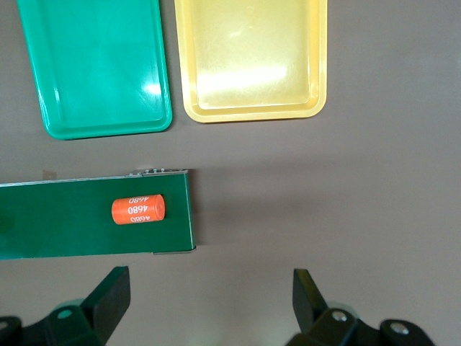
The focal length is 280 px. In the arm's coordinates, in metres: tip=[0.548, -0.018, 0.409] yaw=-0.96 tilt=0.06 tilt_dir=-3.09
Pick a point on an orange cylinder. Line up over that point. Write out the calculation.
Orange cylinder: at (145, 208)
Where the gripper would land: (231, 169)
Offset right in the picture ~ -0.151 m
Offset up in the picture ~ -0.055 m
Picture right, in the arm's axes = (cos(yaw), sin(yaw)) = (cos(-0.96), sin(-0.96)) = (0.574, -0.819)
Picture up, in the arm's axes = (-sin(yaw), cos(yaw)) = (0.819, 0.574)
Move = offset right * picture right + offset up * picture up = -0.151 * (0.574, -0.819) + (-0.055) * (0.819, 0.574) = (-0.132, 0.092) m
New position = tip + move = (0.548, -0.018) + (-0.132, 0.092) = (0.416, 0.074) m
Distance to move = sqrt((-0.132)**2 + 0.092**2) = 0.161 m
Lined up already (within 0.02 m)? 0.161 >= 0.02, so no
